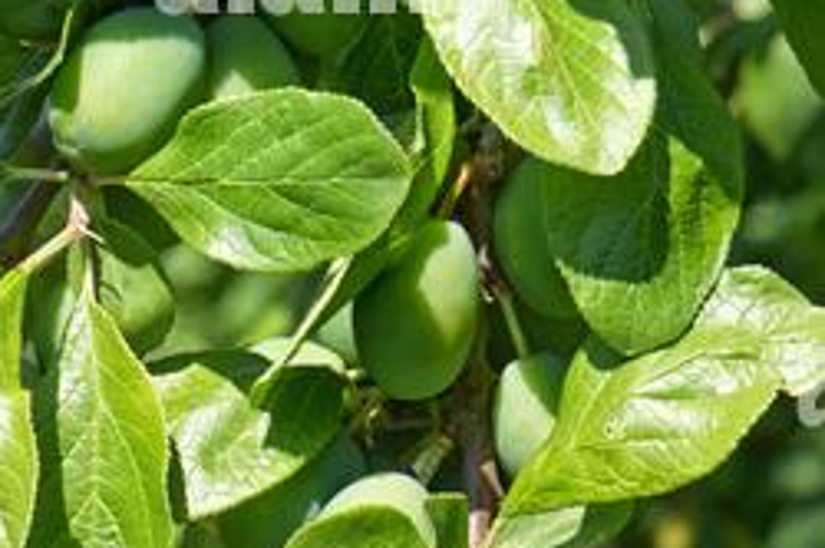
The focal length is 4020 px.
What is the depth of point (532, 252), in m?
0.81
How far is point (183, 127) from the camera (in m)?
0.81
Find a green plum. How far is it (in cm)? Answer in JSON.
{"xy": [420, 315], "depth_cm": 80.3}
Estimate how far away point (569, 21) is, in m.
0.79
